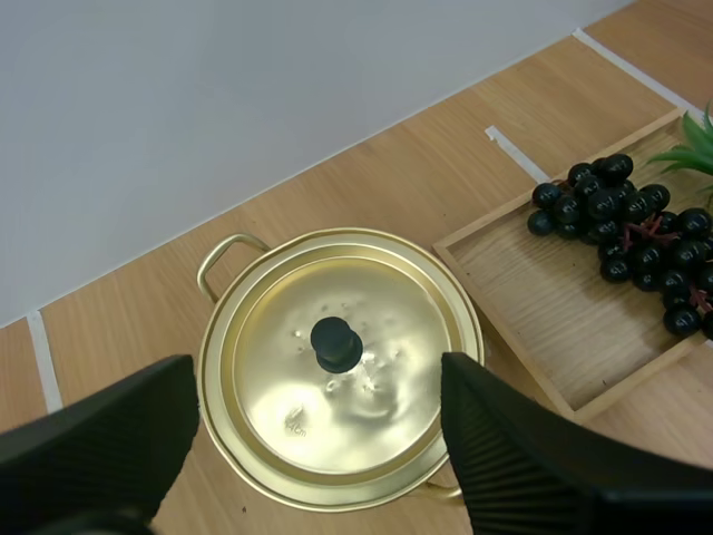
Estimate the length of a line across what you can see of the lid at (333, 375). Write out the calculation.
Physical size ≈ 16.9 cm
Opposite edges: (286, 503), (385, 234)
Size in pixels = √((385 - 286)² + (503 - 234)²) = 287 px
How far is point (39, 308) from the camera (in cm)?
38.2
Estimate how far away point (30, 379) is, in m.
0.351
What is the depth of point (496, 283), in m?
0.337
